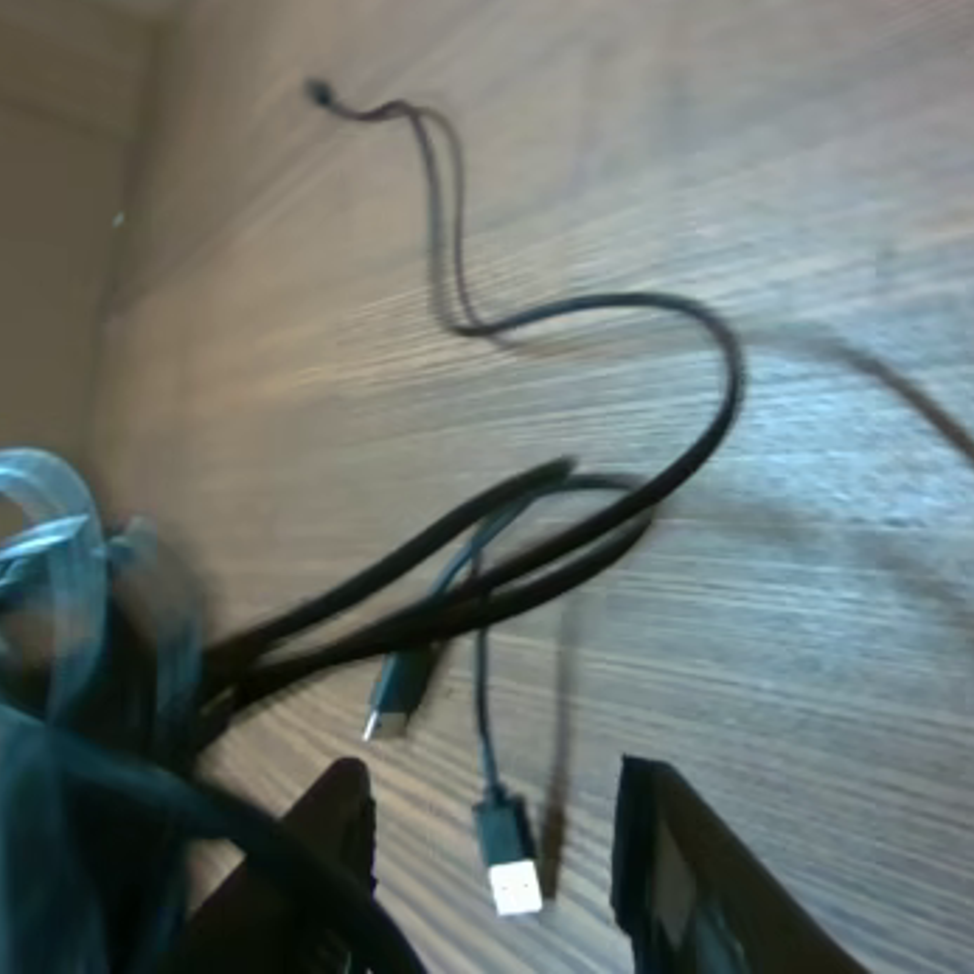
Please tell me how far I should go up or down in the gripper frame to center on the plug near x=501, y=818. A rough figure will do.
Down by 5 inches.
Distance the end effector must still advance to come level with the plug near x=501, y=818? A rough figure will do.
4 inches.
